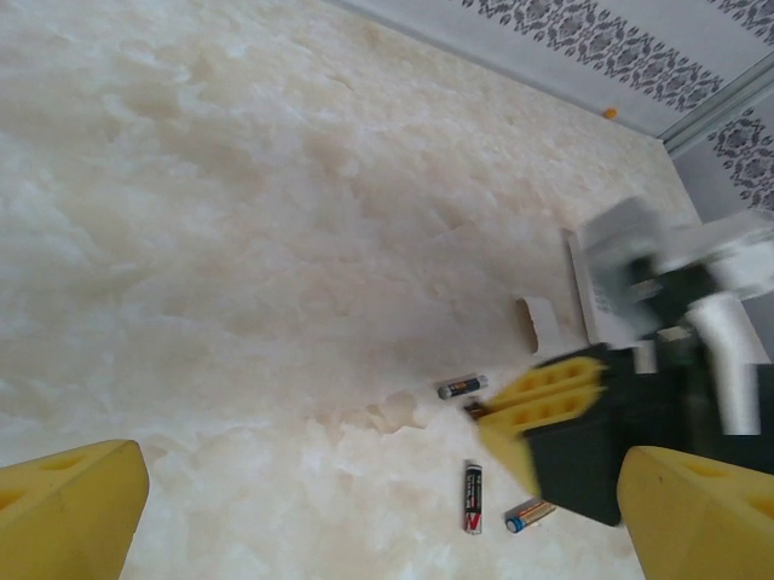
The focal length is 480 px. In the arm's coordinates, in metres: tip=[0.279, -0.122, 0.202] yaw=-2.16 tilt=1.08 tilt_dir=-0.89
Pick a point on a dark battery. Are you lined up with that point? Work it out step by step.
Dark battery: at (474, 470)
Going straight down, the gripper lands at: (193, 533)
Offset right in the image: about 0.174 m
Offset up in the image: about 0.048 m
Image right, in the arm's axes = (cos(yaw), sin(yaw)) = (cos(-2.16), sin(-2.16)) = (-0.556, -0.831)
Image up, in the arm's axes = (-sin(yaw), cos(yaw)) = (0.831, -0.556)
Move = offset right * image right + offset up * image up = 0.174 * (-0.556, -0.831) + 0.048 * (0.831, -0.556) = (-0.057, -0.171) m
Goal = tip + move = (0.279, -0.122) + (-0.057, -0.171) = (0.222, -0.293) m
Distance to move = sqrt((-0.057)^2 + (-0.171)^2) = 0.180 m
Lined up (within 0.02 m)? 0.180 >= 0.02, so no
